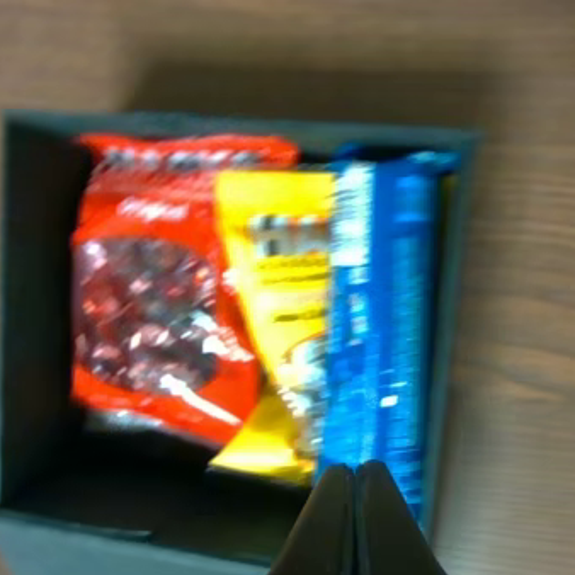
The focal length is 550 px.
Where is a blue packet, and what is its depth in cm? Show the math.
Location: (388, 189)
Opposite edges: (331, 324), (429, 333)
Size in pixels = sqrt((429 - 331)^2 + (333 - 324)^2) = 98 px
Actual size: about 4.0 cm
Distance from the camera = focal length * actual size / size in pixels = 550 * 4.0 / 98 = 22.4 cm
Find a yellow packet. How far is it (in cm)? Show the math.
Location: (274, 203)
Opposite edges: (272, 475), (275, 172)
Size in pixels = sqrt((275 - 272)^2 + (475 - 172)^2) = 303 px
Actual size: about 13.8 cm
Distance from the camera = focal length * actual size / size in pixels = 550 * 13.8 / 303 = 25.0 cm
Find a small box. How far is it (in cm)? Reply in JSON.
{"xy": [131, 533], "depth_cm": 24.2}
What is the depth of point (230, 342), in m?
0.259
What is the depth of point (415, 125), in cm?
28.0
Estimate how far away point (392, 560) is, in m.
0.063
